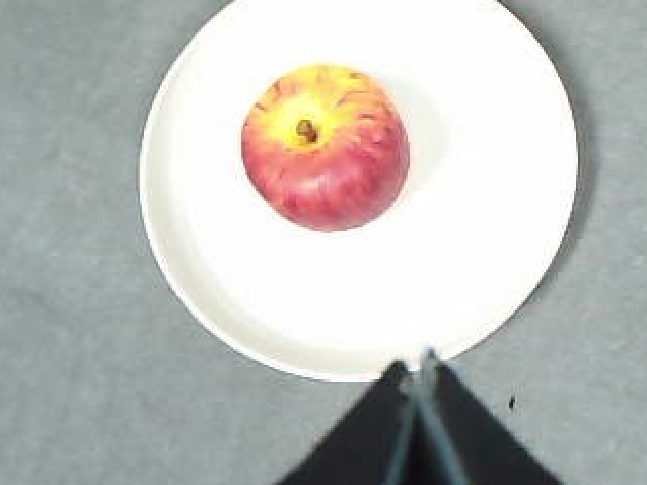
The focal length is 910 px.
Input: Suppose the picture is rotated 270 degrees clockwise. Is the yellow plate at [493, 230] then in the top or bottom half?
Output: Top
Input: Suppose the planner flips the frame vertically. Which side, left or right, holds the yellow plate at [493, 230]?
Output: Right
